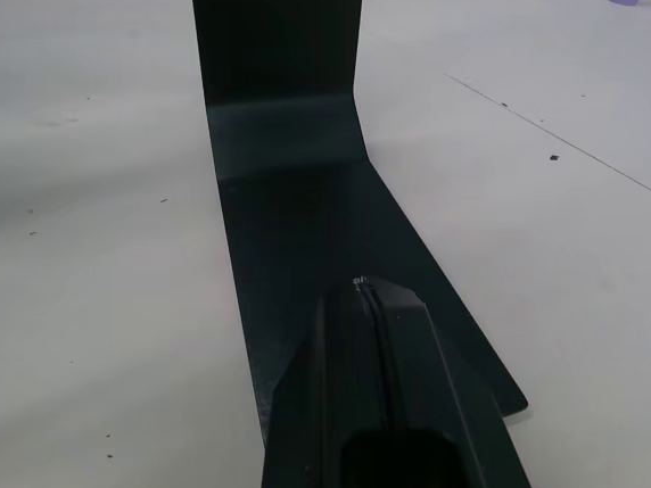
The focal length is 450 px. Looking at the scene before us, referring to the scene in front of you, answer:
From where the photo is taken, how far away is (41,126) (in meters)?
0.16

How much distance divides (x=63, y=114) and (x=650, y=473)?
0.682 feet

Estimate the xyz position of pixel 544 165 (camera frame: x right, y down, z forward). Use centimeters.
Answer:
(8.1, -2.9, 16.5)

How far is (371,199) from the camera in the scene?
0.14 m

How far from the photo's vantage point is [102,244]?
0.12 metres

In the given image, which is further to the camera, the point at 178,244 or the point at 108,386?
the point at 178,244

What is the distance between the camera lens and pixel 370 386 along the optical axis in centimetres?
6.2

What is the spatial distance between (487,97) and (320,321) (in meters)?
0.17

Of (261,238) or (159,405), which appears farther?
(261,238)

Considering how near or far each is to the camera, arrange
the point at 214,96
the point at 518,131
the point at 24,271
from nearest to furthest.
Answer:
1. the point at 24,271
2. the point at 214,96
3. the point at 518,131

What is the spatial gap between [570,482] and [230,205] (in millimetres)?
107

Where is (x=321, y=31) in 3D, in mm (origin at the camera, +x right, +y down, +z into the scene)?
(-1, -66, 138)

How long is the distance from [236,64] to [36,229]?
0.08m

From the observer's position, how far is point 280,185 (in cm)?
14.2

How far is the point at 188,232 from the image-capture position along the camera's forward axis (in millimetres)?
127

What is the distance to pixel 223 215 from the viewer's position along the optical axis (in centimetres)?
13.1

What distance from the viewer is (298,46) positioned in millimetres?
139

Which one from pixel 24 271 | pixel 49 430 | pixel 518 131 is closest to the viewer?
pixel 49 430

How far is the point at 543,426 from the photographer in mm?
92

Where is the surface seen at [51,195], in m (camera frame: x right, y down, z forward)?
(-0.085, -0.015, 0.135)

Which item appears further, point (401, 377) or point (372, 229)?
point (372, 229)

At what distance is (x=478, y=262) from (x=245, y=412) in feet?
0.25

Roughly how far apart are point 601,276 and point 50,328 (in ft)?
0.47
